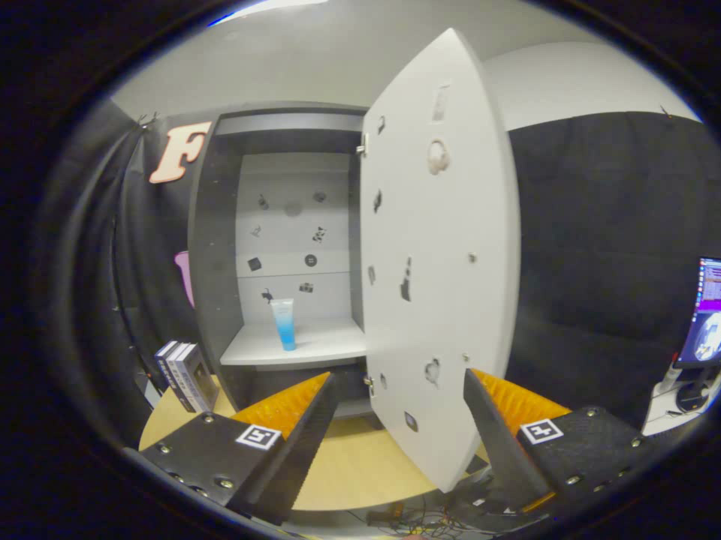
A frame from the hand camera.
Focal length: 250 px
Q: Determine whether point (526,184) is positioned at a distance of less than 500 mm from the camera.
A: no
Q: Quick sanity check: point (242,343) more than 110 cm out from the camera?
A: no
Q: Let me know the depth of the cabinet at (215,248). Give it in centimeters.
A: 55.8 cm or so.
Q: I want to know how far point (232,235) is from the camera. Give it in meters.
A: Point (232,235) sits about 0.695 m away.
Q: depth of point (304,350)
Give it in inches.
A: Somewhere near 21.3 in.
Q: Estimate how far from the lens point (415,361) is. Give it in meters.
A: Around 0.329 m.
